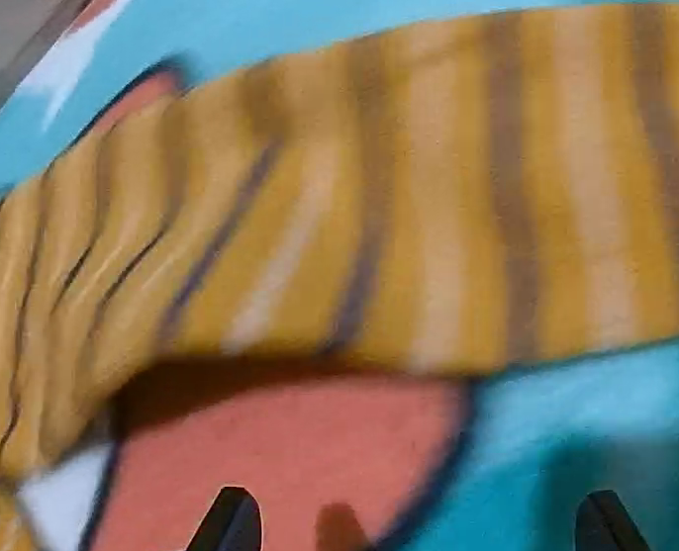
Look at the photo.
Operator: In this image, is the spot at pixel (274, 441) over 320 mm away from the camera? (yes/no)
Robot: No.
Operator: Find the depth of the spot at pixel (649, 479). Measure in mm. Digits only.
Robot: 119
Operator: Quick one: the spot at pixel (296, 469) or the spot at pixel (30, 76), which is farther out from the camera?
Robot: spot at pixel (30, 76)
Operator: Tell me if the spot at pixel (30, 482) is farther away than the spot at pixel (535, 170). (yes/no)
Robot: Yes.
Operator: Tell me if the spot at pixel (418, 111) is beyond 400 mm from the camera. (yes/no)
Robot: No.
